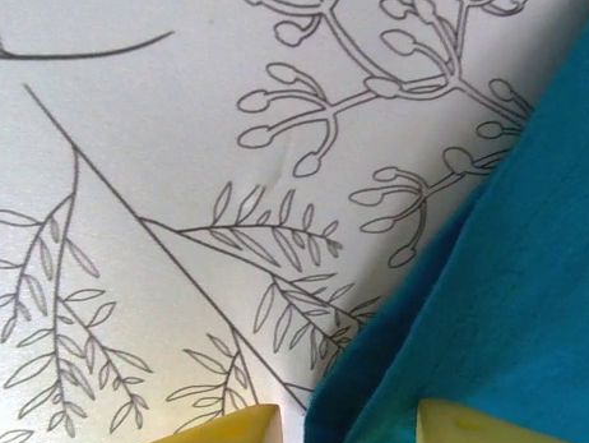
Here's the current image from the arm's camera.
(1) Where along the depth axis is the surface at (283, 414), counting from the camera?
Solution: 95 millimetres
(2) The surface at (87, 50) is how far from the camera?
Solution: 75 millimetres
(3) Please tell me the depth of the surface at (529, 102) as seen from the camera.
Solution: 82 millimetres
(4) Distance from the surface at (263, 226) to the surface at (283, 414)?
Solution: 38 millimetres
